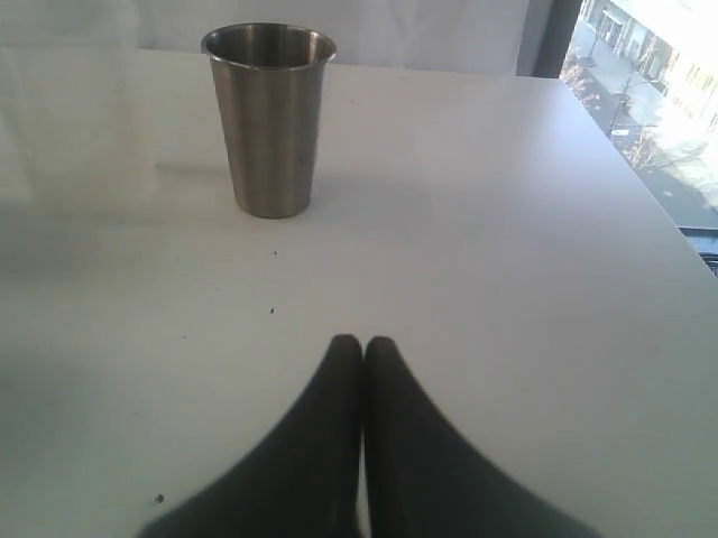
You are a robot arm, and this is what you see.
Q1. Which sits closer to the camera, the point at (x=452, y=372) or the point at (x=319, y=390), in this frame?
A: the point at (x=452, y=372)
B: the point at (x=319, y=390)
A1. B: the point at (x=319, y=390)

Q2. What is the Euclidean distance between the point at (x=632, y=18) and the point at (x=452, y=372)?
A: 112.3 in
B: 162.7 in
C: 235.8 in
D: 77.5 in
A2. D: 77.5 in

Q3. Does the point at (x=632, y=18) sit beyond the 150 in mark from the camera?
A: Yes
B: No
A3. B: No

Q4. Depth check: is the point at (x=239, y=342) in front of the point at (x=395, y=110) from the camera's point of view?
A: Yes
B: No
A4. A: Yes

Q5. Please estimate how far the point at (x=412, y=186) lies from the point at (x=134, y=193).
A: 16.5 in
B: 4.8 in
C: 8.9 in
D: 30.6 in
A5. C: 8.9 in

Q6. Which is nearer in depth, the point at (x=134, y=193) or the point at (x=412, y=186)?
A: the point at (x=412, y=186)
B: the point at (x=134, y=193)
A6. B: the point at (x=134, y=193)

